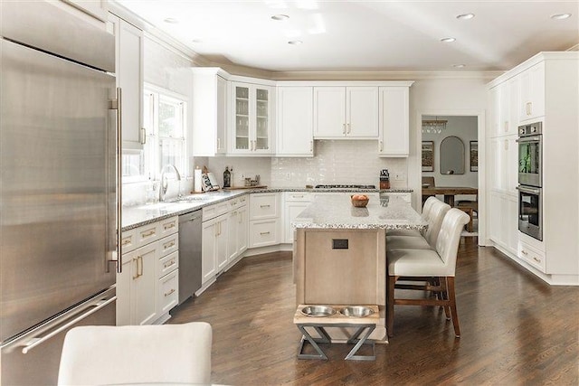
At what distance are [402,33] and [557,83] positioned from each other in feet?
5.53

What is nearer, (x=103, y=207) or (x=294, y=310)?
(x=103, y=207)

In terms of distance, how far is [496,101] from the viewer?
23.3ft

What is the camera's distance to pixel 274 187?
303 inches

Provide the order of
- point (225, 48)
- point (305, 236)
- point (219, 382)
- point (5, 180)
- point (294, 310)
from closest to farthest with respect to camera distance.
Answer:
1. point (5, 180)
2. point (219, 382)
3. point (305, 236)
4. point (294, 310)
5. point (225, 48)

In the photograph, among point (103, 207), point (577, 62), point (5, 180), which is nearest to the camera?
point (5, 180)

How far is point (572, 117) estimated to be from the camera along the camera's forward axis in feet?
16.7

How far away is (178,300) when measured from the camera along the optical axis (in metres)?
4.21

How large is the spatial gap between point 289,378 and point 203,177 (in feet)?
13.1

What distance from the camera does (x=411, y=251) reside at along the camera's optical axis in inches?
148

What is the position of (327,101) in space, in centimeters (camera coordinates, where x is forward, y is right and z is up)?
(726, 55, 135)

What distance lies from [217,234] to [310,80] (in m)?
3.19

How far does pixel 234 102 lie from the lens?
6.79 metres

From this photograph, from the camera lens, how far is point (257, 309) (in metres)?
4.32

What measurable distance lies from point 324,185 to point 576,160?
11.3 ft

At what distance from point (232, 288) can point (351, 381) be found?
2.41 metres

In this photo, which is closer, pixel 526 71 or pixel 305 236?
pixel 305 236

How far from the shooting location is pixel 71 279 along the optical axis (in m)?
2.04

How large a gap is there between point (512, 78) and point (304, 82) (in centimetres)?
279

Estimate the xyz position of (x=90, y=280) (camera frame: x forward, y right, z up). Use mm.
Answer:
(2186, -884, -389)

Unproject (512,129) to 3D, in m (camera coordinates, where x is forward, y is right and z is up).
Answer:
(6.30, 2.85, 0.81)

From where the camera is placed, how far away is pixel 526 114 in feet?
18.8

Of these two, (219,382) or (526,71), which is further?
(526,71)
